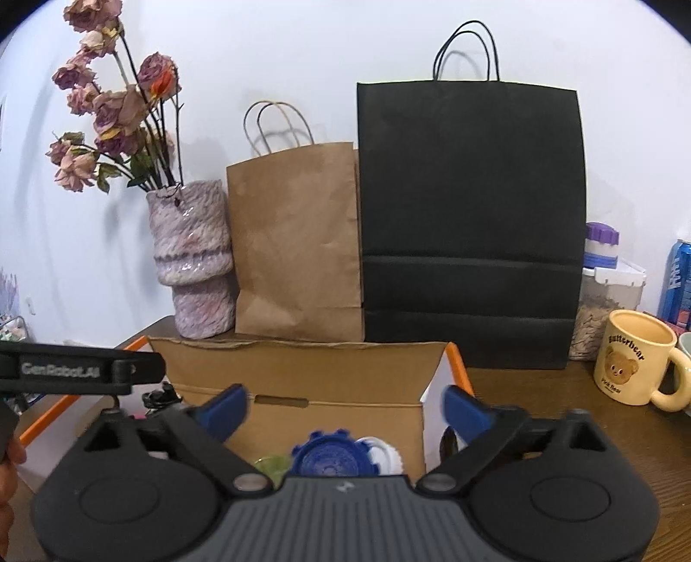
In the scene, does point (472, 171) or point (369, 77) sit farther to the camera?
point (369, 77)

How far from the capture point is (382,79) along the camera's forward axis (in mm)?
361

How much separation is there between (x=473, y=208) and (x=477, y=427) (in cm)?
26.3

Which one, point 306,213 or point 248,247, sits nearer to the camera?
point 306,213

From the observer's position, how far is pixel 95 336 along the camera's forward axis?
783 millimetres

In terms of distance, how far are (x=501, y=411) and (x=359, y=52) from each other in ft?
1.581

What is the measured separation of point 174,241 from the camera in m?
0.403

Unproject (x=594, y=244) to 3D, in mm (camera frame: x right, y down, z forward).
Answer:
(283, -78, 281)

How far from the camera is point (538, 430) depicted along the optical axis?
0.074 meters

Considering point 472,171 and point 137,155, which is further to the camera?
point 137,155

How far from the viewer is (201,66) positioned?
1.332ft

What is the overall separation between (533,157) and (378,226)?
187 millimetres

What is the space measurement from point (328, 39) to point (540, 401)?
0.551m

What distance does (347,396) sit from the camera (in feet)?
0.999

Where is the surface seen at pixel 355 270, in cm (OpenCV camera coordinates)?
(1.1, -5.3, 40.6)

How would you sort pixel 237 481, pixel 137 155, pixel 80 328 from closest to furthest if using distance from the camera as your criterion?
pixel 237 481
pixel 137 155
pixel 80 328

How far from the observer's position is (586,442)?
6.7 centimetres

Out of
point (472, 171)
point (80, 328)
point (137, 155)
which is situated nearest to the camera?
point (472, 171)

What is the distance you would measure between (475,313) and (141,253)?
66.7 cm

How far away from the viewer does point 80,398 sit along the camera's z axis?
8.32 inches

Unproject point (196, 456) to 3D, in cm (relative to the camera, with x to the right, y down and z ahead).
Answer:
(-3.4, 3.3, 6.2)

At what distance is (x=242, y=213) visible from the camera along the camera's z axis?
0.445m

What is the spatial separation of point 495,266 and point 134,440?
337mm
